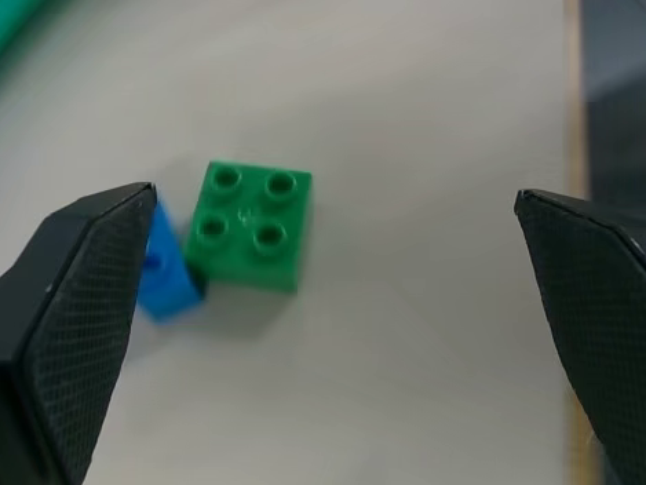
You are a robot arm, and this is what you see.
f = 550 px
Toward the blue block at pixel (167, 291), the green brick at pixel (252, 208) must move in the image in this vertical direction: down.
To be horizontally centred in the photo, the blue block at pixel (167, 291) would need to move right.
